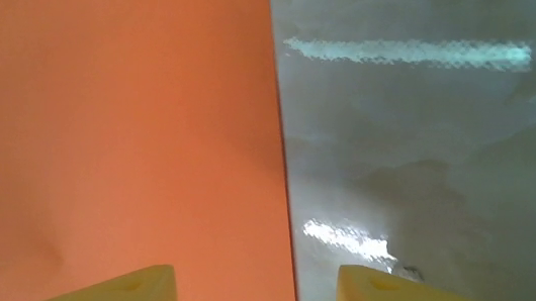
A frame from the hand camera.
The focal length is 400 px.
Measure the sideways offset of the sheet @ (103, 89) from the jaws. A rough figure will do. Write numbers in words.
left two inches
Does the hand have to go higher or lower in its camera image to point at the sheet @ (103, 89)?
up
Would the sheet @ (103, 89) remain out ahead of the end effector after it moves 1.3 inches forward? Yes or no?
yes
